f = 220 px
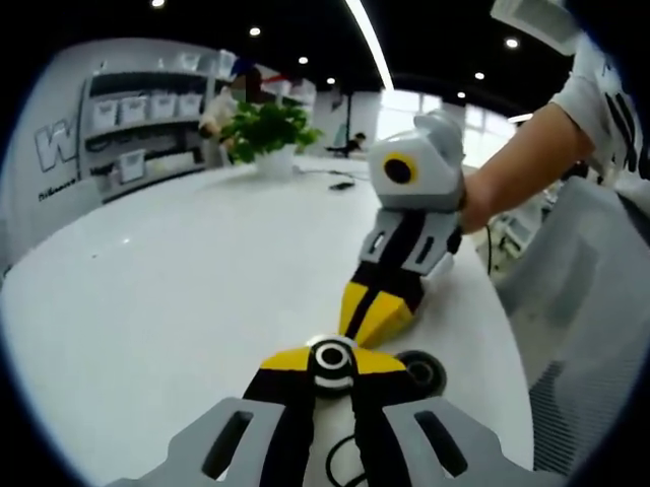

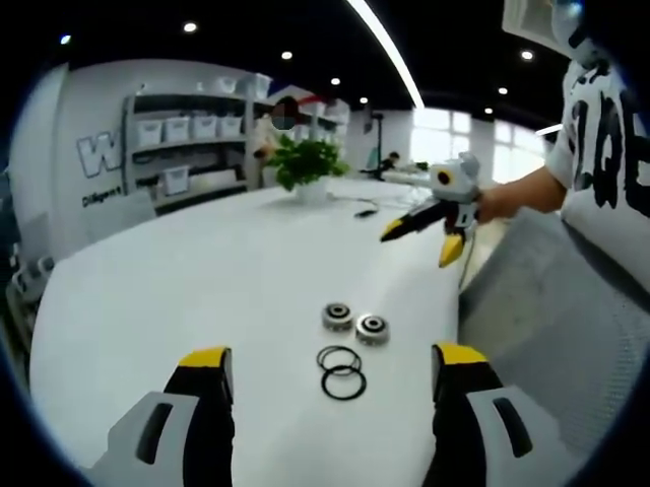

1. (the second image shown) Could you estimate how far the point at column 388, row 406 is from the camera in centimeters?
Roughly 16.2 cm from the viewpoint.
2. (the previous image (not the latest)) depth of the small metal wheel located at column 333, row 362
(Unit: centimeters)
Maybe 11.9 cm.
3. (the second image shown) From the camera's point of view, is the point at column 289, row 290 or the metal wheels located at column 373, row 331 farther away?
The point at column 289, row 290 is deeper.
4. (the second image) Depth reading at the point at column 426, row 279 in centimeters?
Its depth is about 37.5 cm.
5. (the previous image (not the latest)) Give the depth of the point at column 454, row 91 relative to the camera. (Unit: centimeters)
That's 331.4 cm.
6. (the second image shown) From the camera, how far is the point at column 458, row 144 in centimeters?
That's 390.2 cm.
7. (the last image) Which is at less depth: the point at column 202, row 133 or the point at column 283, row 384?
That's the point at column 283, row 384.
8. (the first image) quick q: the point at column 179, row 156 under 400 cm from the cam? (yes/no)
yes
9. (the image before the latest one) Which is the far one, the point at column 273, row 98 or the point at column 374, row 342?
The point at column 273, row 98 is the more distant one.
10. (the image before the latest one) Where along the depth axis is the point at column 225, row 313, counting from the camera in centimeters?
Maybe 16.8 cm.
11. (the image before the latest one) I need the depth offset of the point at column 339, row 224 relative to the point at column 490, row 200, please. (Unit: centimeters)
The gap is 18.2 cm.
